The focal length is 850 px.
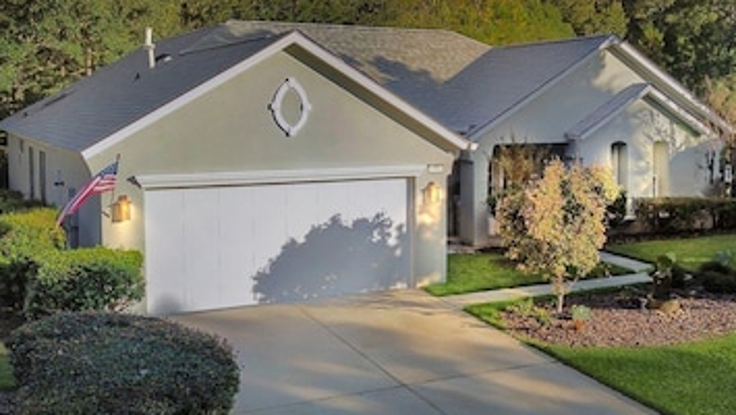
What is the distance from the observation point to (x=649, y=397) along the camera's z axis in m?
9.63

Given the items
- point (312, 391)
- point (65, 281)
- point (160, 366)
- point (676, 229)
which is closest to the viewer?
point (160, 366)

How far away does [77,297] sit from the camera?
1272cm

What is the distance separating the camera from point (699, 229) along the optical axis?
69.2 feet

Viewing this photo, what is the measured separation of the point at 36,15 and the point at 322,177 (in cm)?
1853

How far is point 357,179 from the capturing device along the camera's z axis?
49.9ft

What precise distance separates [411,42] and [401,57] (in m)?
1.62

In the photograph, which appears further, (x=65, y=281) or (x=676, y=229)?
(x=676, y=229)

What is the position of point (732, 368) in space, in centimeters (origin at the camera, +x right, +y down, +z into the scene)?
(467, 207, 1051)

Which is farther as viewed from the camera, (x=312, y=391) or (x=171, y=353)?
(x=312, y=391)

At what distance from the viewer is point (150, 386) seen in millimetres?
7275

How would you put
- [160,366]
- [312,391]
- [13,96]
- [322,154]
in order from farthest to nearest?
1. [13,96]
2. [322,154]
3. [312,391]
4. [160,366]

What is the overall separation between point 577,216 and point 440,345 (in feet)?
9.33

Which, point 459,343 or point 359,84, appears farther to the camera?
point 359,84

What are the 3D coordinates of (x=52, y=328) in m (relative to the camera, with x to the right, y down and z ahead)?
(-3.06, 1.18, 8.90)

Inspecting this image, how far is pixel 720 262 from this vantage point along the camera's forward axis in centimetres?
1521

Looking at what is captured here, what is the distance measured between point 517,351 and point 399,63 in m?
13.9

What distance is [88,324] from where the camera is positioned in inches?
352

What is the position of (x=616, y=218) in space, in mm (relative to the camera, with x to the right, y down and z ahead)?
(6151, 294, 20456)

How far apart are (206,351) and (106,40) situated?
2443cm

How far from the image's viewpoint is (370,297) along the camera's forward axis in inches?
597

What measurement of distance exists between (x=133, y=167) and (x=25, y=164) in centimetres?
984

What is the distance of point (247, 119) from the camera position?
14448mm
